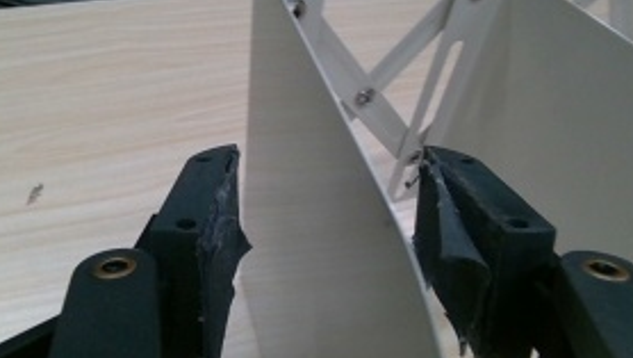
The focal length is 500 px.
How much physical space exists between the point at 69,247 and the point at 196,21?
24.1cm

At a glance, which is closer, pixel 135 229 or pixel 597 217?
pixel 597 217

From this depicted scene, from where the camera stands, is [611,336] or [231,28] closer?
[611,336]

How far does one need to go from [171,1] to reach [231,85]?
134mm

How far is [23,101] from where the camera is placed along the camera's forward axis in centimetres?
32.6

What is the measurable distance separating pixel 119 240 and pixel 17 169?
0.280 ft

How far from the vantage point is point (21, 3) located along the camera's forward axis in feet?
4.932

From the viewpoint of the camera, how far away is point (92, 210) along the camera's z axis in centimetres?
27.3

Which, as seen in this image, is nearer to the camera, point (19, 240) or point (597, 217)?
point (597, 217)

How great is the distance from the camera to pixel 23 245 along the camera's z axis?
25.3cm

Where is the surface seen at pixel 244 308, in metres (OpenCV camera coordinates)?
(-0.036, 0.064, 0.246)

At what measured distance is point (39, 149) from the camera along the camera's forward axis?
299 mm

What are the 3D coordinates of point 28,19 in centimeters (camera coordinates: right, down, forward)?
(-23.9, -13.2, 39.0)

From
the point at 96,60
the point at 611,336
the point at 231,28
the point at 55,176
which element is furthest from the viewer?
the point at 231,28

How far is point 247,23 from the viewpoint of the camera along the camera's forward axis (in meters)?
0.427

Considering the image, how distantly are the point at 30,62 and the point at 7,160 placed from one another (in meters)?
0.103

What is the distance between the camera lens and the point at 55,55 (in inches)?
14.30

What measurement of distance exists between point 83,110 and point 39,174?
61 mm

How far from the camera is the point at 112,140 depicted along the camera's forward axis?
312mm

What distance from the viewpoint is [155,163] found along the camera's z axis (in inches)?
11.98

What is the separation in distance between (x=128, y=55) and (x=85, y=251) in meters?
0.182

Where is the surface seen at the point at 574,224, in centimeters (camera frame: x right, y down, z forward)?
(9.4, 1.7, 18.6)

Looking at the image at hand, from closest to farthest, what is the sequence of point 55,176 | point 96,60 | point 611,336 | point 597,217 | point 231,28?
1. point 611,336
2. point 597,217
3. point 55,176
4. point 96,60
5. point 231,28
